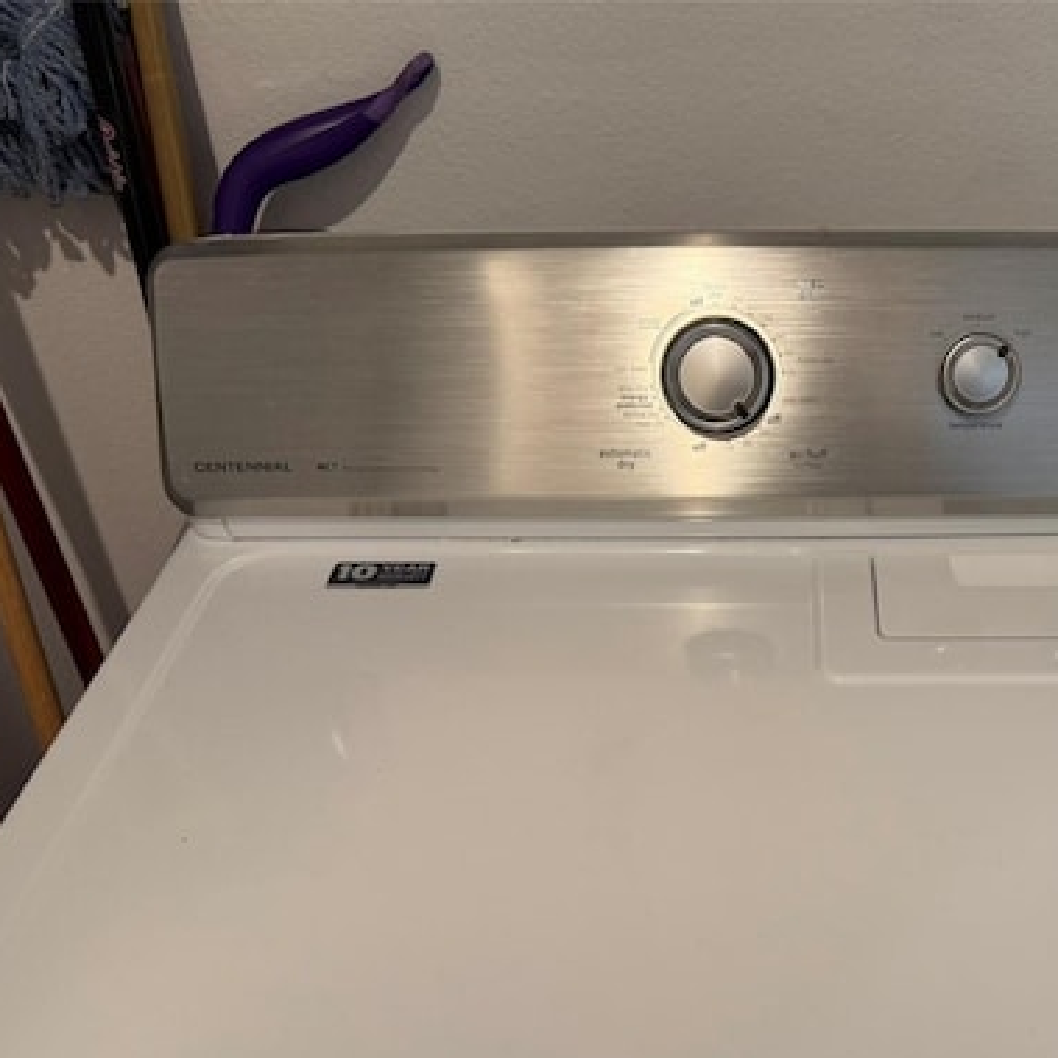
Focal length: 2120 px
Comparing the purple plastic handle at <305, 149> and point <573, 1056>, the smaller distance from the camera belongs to point <573, 1056>.
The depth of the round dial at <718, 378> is 1.25 m.
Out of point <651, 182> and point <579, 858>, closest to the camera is point <579, 858>.
